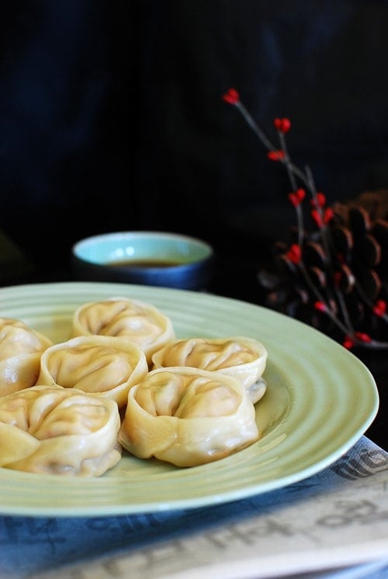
**Question:** Along whichever side is longest, how long is the teal bowl?
**Answer:** about 0.091m

**Question:** How long is the bowl rim in actual size?
**Answer:** about 0.091m

**Question:** Would you mind estimating how wide the dumpling wrapper at column 187, row 416 is?
**Answer:** about 0.060m

**Question:** How far does the dumpling wrapper at column 187, row 416 lie from the point of view of this shot?
**Answer:** about 0.570m

